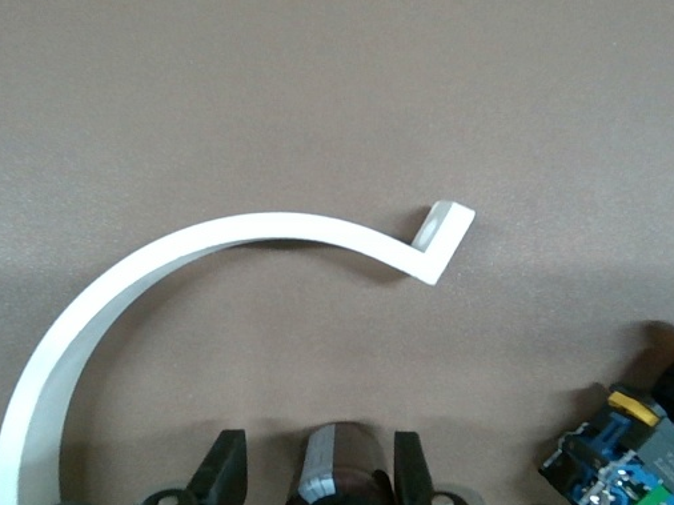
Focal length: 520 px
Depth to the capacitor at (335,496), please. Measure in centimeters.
12.2 centimetres
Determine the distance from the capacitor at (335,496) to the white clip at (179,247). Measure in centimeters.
7.7 centimetres
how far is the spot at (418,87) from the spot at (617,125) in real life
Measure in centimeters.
7.2 centimetres
